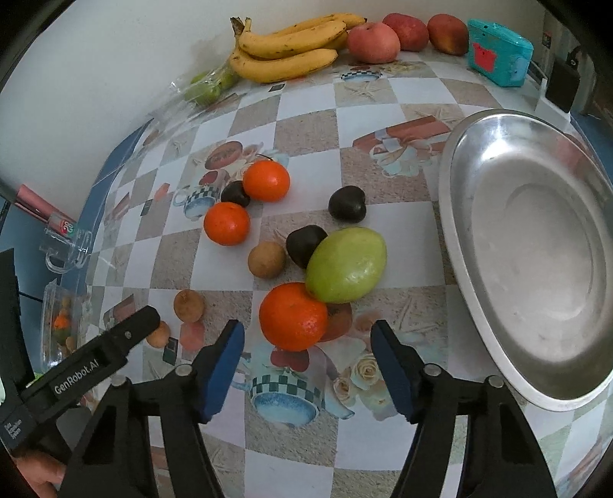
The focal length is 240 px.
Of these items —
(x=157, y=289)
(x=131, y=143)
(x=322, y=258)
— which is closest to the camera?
(x=322, y=258)

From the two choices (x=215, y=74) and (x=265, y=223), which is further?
(x=215, y=74)

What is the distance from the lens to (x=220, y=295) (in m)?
0.18

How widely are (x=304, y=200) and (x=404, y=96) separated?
164 millimetres

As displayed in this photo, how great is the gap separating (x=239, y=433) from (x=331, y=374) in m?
0.09

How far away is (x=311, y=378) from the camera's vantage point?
13.4cm

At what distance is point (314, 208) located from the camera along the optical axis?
0.573ft

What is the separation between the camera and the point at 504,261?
11.6cm

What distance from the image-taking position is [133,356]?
18.9 cm

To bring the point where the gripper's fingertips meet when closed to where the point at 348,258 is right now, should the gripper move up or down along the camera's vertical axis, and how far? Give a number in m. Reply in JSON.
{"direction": "up", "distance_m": 0.039}

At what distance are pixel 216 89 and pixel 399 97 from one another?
0.28 meters

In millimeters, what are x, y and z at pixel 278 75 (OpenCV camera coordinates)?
(-37, -262, 248)

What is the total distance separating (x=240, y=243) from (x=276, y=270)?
51 millimetres

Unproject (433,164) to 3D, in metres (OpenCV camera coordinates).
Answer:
(0.101, -0.078, 0.154)

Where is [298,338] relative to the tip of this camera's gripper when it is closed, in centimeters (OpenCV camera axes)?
(-0.5, 0.4, -0.8)

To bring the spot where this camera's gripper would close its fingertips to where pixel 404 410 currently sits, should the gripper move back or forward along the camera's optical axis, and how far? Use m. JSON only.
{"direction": "back", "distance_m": 0.065}

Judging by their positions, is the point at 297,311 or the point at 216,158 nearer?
the point at 297,311

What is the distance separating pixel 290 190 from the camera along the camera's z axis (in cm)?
18.7

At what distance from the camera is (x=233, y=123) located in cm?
25.2

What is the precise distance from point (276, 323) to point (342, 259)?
1.90 inches

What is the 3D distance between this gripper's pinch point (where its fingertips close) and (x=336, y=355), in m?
0.03

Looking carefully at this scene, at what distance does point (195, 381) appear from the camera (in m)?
0.07

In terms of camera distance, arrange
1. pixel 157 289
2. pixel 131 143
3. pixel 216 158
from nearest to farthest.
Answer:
pixel 157 289, pixel 216 158, pixel 131 143

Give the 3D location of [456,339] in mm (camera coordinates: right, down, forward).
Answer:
(91, 46, 115)

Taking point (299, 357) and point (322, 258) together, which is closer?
point (322, 258)

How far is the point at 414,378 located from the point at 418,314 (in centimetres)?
6.9

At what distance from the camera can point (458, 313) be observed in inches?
4.70
